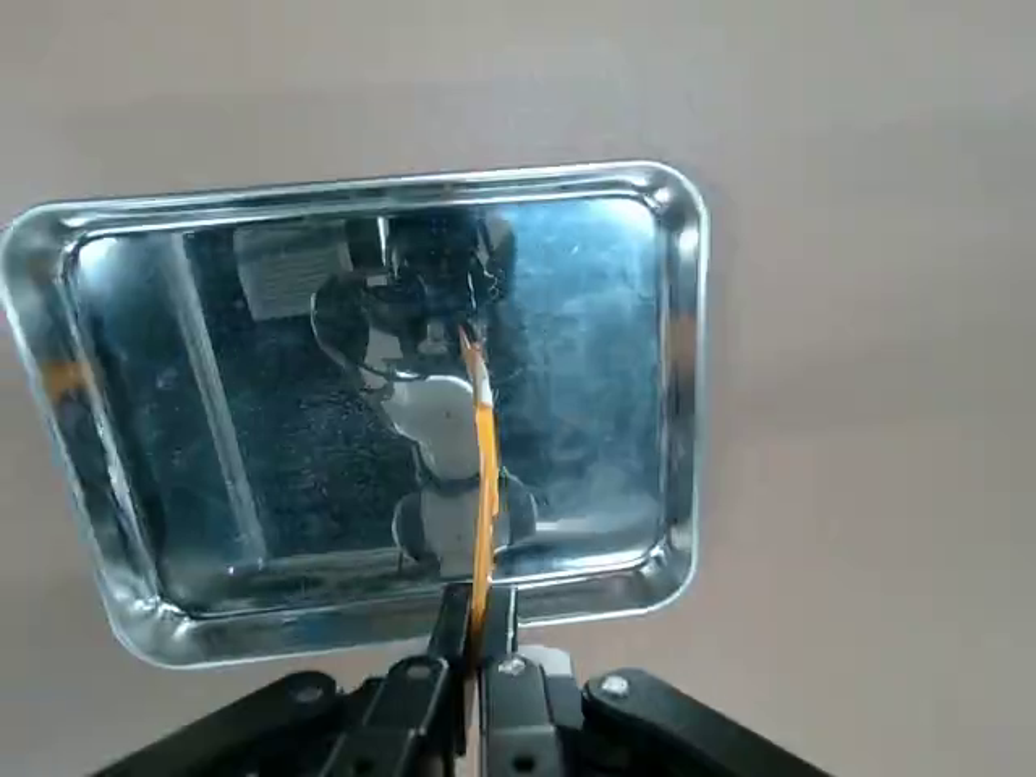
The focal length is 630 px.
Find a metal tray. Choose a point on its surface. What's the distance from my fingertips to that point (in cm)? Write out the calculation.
Where the fingertips would meet: at (485, 610), depth ~ 15.6 cm
Metal tray: at (250, 384), depth ~ 26.7 cm
Ahead = object depth - fingertip depth = 26.7 - 15.6 = 11.1 cm
Right of the fingertips ~ -10.7 cm
Down from the fingertips ~ -5.7 cm
Distance = sqrt(ahead**2 + right**2 + down**2) = sqrt(11.1**2 + (-10.7)**2 + (-5.7)**2) = 16.4 cm
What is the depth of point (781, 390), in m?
0.296
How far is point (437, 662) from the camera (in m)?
0.109
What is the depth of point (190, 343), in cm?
25.8
